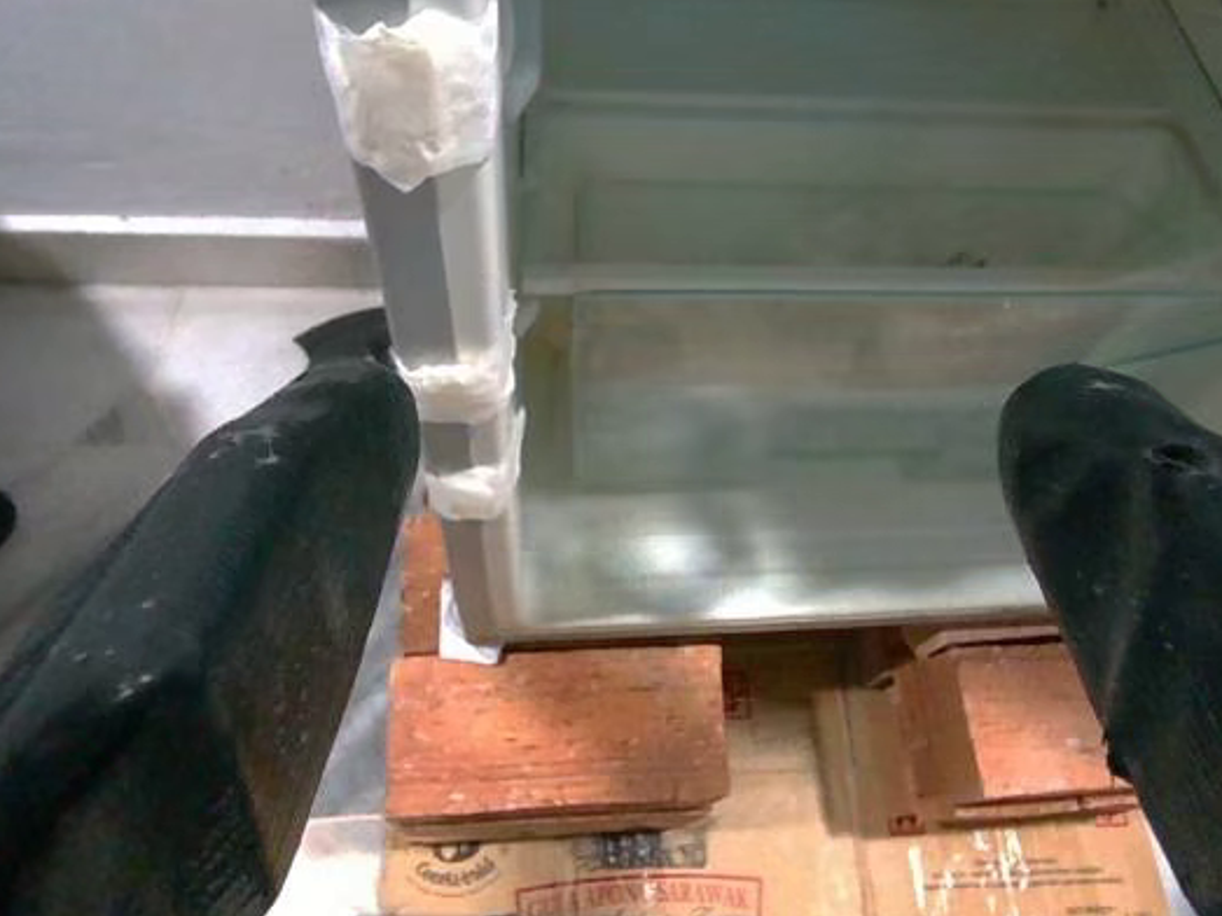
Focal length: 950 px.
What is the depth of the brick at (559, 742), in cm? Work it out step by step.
Real size ≈ 20.3 cm
Opposite edges: (387, 746), (728, 740)
Size in pixels = sqrt((728 - 387)^2 + (746 - 740)^2) = 341 px
Depth = focal length * real size / size in pixels = 950 * 20.3 / 341 = 56.6 cm
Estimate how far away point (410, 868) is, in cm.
67.5
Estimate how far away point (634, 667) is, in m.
0.585
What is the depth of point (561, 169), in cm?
48.3
